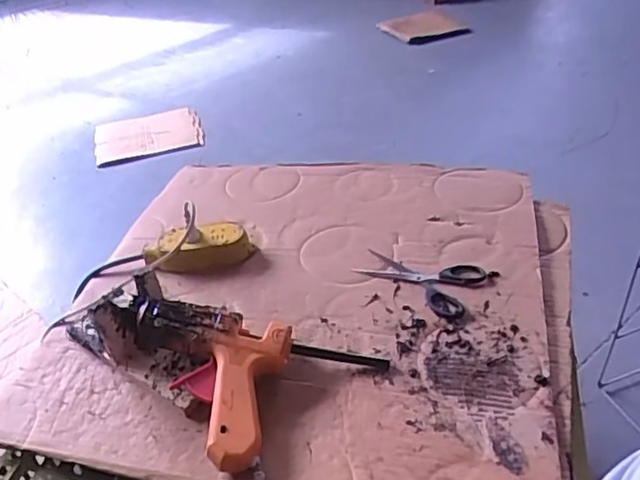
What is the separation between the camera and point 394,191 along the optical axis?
85.2 cm

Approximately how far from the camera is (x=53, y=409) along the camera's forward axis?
1.938 ft

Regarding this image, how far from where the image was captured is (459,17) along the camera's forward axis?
85.49 inches

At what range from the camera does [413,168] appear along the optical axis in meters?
0.897

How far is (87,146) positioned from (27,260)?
51.5 cm

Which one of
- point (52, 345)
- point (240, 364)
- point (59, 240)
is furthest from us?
point (59, 240)

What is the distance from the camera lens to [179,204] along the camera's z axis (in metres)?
0.852

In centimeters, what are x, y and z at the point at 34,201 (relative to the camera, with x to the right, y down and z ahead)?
(-77.6, -10.5, 157.1)

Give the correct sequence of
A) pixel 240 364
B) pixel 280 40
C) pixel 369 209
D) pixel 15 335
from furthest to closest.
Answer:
1. pixel 280 40
2. pixel 15 335
3. pixel 369 209
4. pixel 240 364

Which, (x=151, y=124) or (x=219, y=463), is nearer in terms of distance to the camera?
(x=219, y=463)

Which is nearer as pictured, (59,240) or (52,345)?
(52,345)

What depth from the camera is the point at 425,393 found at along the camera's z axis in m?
0.576

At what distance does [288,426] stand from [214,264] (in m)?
0.261

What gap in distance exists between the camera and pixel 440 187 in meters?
0.859

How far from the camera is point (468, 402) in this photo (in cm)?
56.4

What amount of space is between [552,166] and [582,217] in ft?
0.515

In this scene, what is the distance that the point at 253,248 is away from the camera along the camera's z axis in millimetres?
763

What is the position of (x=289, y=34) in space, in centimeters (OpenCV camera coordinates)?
(-11.1, -74.6, 215.9)

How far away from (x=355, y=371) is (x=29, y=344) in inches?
31.35

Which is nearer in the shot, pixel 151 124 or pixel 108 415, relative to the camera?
pixel 108 415

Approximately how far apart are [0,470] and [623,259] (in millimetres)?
1520

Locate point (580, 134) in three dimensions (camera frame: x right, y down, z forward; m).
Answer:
(0.674, -0.274, 1.569)

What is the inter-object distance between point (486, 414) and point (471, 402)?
19 mm
